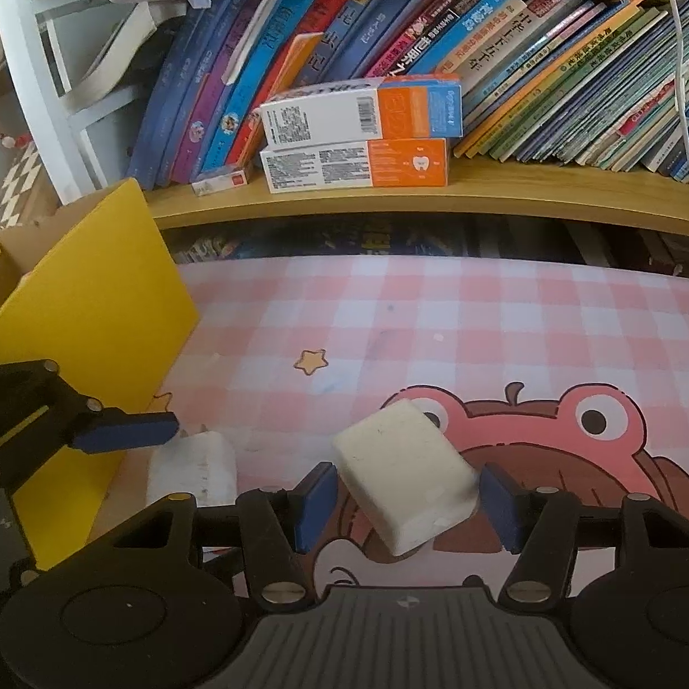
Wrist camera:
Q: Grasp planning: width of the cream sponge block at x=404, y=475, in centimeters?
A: 4.2 centimeters
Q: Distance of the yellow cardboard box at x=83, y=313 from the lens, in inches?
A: 6.8 inches
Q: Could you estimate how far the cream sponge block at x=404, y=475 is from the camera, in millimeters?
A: 147 millimeters
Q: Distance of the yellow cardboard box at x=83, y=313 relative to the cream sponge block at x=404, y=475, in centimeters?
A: 18.5 centimeters
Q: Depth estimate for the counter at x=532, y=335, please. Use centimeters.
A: 24.1 centimeters
